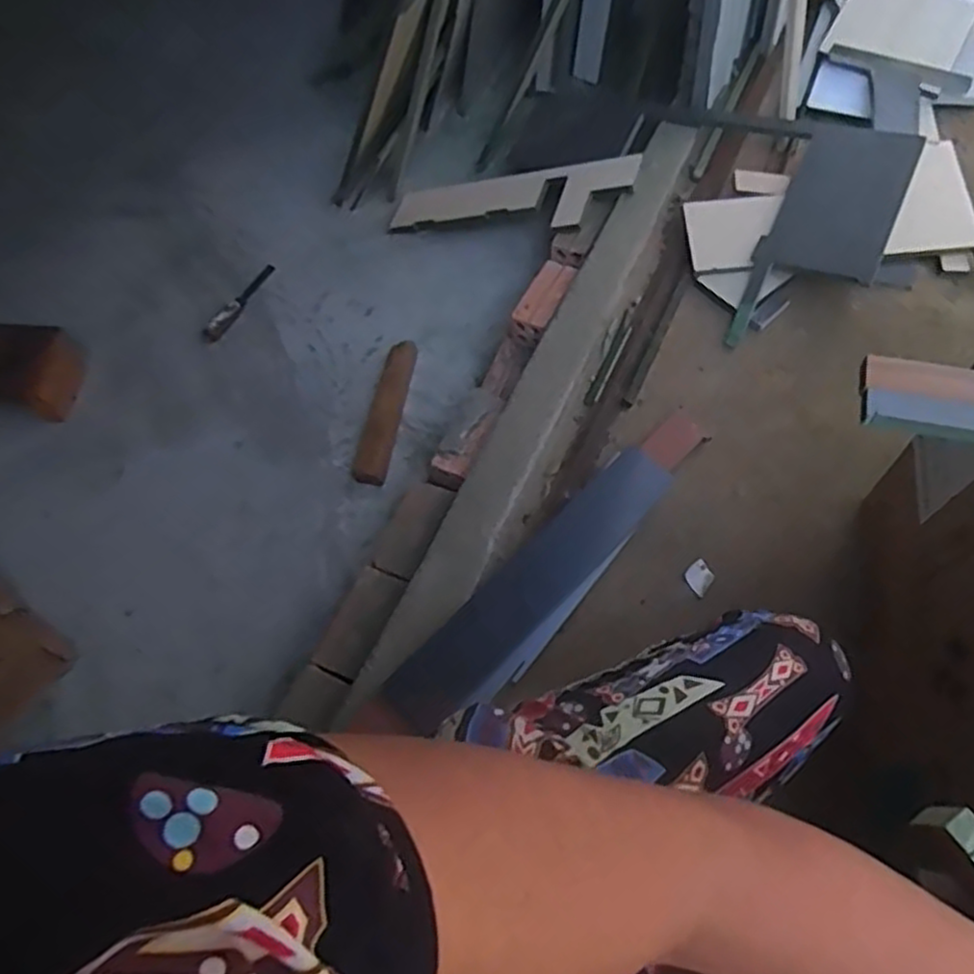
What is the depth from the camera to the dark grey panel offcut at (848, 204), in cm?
137.0
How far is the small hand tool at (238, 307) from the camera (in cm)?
157.2
